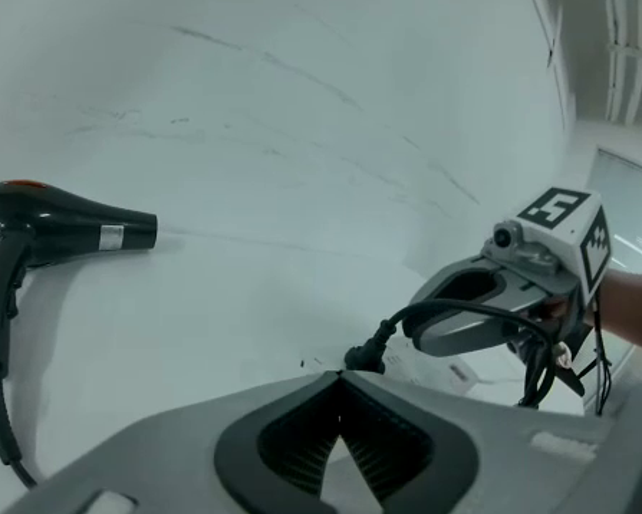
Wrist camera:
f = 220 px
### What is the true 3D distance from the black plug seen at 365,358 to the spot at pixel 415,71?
56.4 cm

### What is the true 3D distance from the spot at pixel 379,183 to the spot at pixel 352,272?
21.7 cm

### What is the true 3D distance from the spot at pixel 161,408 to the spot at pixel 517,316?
24.0 cm

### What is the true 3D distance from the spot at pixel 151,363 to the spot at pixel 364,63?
52.3 cm

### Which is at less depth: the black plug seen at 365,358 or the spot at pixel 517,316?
the spot at pixel 517,316

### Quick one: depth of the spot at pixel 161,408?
10.7 cm

